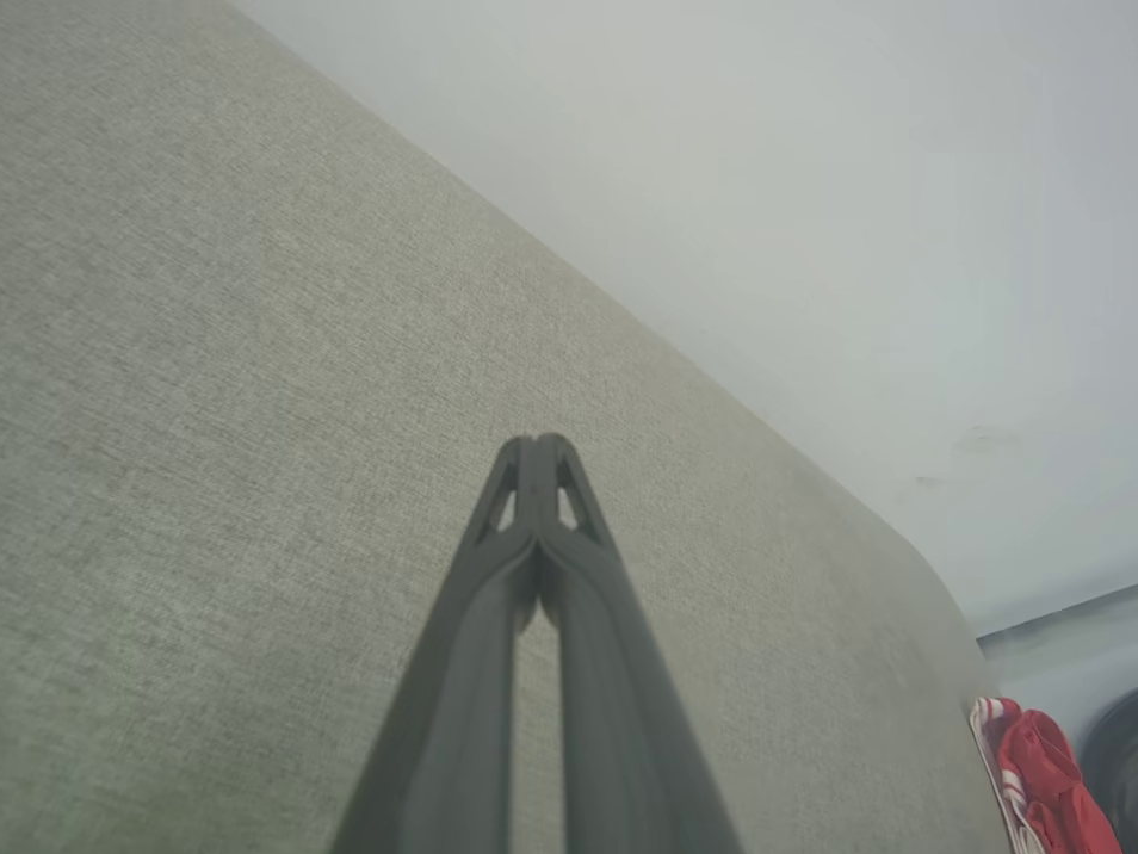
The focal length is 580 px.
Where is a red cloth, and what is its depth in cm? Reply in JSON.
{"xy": [1039, 771], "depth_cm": 41.7}
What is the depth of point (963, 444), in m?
0.809
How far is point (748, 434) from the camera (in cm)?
47.4
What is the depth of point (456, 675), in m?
0.061
